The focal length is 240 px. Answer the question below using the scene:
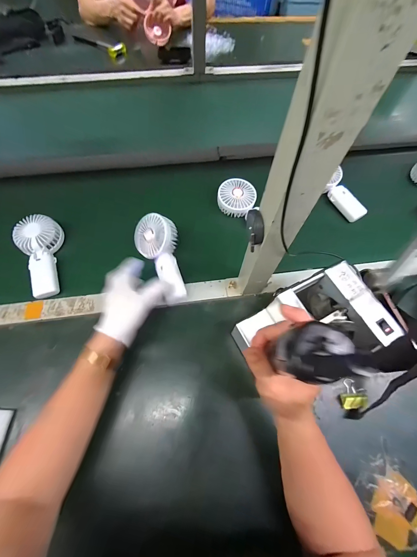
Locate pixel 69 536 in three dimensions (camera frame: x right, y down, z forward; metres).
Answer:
(-0.175, 0.325, 0.300)

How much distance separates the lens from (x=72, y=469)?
305 millimetres

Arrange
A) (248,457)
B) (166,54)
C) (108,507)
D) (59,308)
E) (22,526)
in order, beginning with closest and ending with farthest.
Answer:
(22,526)
(108,507)
(248,457)
(59,308)
(166,54)

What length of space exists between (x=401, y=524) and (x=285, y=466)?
21.2cm

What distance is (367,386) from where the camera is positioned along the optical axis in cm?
42.4

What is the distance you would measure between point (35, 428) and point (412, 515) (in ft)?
1.754

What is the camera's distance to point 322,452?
0.925 feet

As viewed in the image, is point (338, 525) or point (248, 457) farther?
point (248, 457)

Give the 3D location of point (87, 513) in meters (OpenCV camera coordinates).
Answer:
(-0.161, 0.314, 0.318)

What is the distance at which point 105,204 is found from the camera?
57.2 cm

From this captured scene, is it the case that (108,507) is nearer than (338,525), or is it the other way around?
(338,525)

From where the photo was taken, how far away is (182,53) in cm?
77.7

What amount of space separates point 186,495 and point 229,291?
34.3 cm

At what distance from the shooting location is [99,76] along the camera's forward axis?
733mm

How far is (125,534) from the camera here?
13.04 inches

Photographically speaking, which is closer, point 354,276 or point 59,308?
point 354,276

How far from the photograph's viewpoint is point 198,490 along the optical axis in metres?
0.386

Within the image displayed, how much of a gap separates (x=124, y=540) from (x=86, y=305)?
360 mm

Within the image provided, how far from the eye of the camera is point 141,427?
38.7cm

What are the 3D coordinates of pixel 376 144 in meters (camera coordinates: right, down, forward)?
(0.807, -0.643, 1.143)

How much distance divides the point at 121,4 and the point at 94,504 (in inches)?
49.88

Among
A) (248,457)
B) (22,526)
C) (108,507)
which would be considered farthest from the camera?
(248,457)

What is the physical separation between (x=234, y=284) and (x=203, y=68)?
740 millimetres
